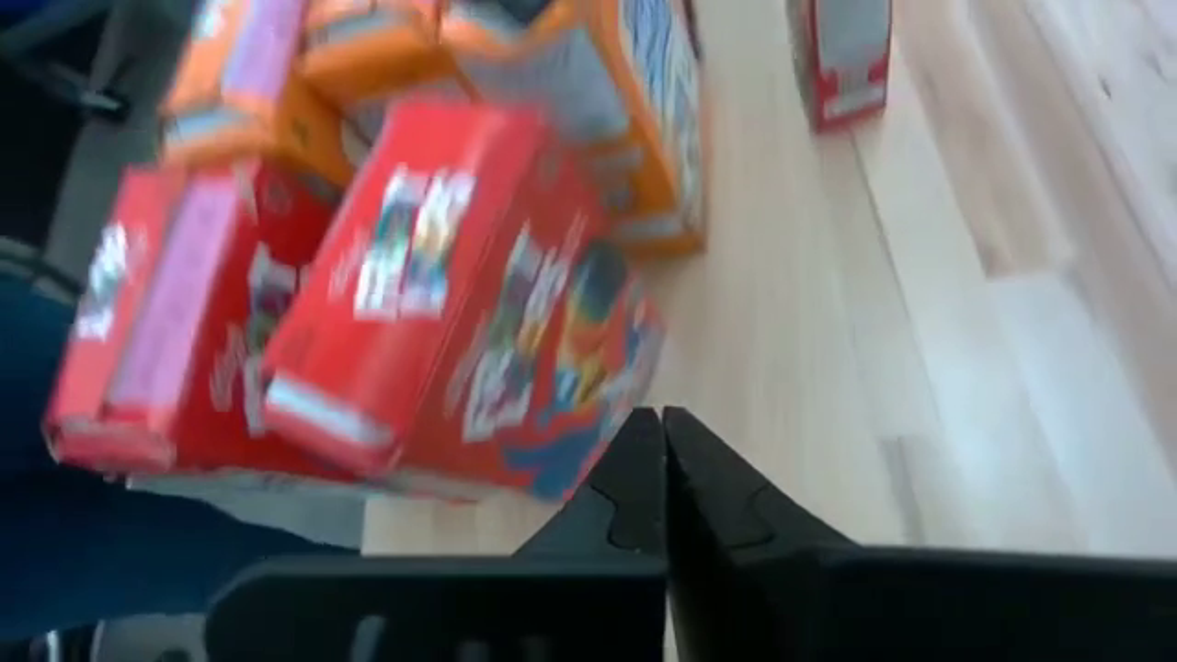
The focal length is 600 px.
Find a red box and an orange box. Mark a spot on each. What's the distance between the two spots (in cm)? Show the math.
Red box: pixel (210, 238), depth ≈ 13.9 cm
Orange box: pixel (243, 109), depth ≈ 15.0 cm
Offset across the image ≈ 3.4 cm
Depth offset = 15.0 - 13.9 = 1.1 cm
Straight-line distance = √(offset across the image² + depth offset²) = √(3.4² + 1.1²) = 3.6 cm
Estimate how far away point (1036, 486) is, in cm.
28.4
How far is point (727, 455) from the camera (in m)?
0.084
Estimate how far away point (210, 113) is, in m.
0.153
